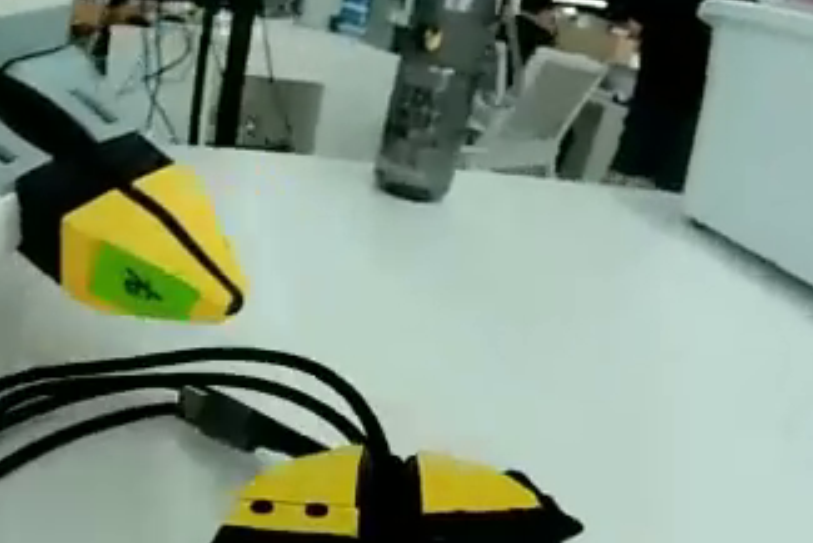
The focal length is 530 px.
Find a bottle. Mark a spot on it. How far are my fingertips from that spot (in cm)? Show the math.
Where the fingertips would meet: pixel (446, 412), depth ≈ 12.8 cm
Bottle: pixel (451, 33), depth ≈ 41.2 cm
Ahead = object depth − fingertip depth = 41.2 − 12.8 = 28.4 cm
Right of the fingertips ≈ 2.8 cm
Down from the fingertips ≈ -18.6 cm
Straight-line distance = √(ahead² + right² + down²) = √(28.4² + 2.8² + (-18.6)²) = 34.1 cm
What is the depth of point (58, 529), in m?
0.103
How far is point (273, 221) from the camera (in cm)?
34.5
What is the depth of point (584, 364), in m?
0.250
